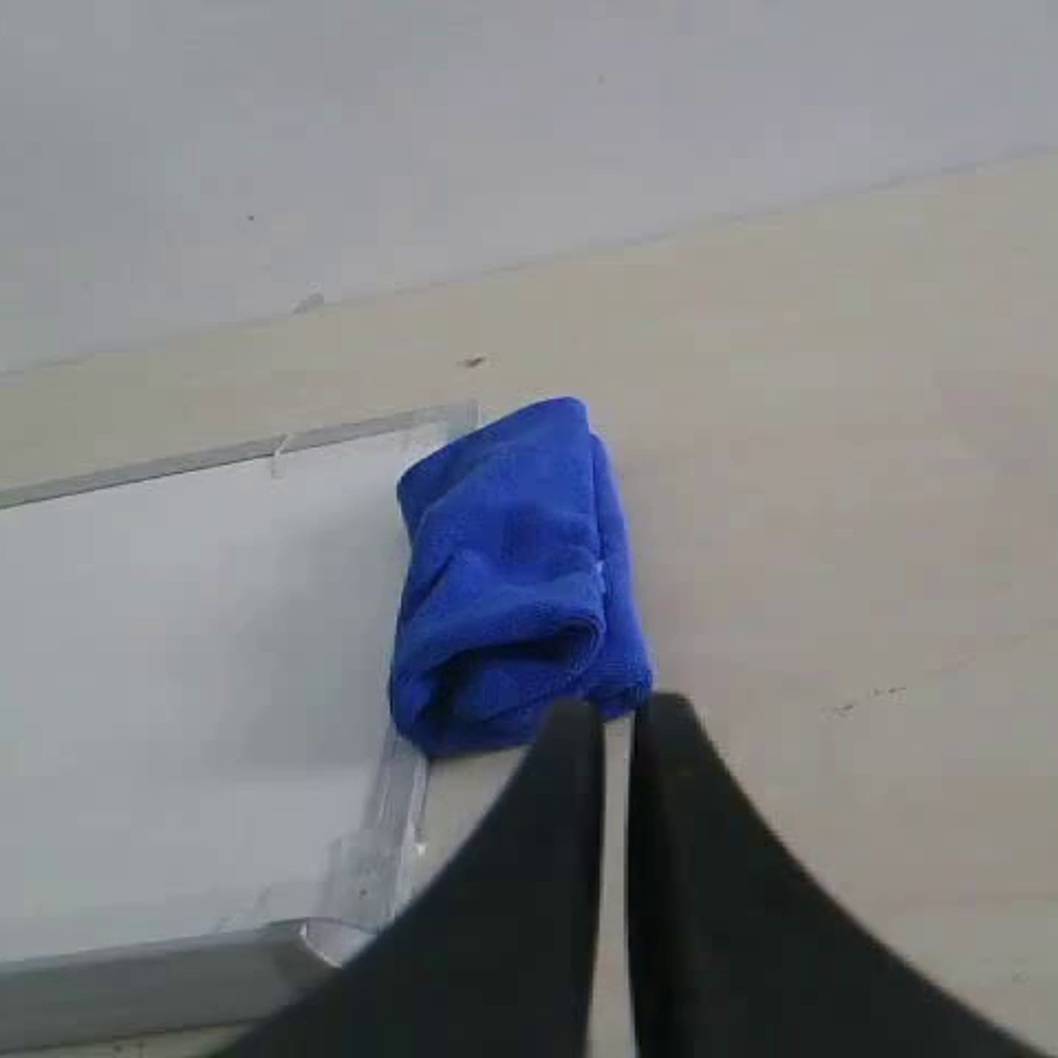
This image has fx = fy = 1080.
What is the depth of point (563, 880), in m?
0.081
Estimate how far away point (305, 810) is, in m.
0.354
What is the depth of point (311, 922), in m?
0.295
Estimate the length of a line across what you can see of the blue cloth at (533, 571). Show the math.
True span ≈ 8.2 cm
Opposite edges: (404, 594), (626, 555)
Span in the image = √((626 − 404)² + (594 − 555)²) = 225 px
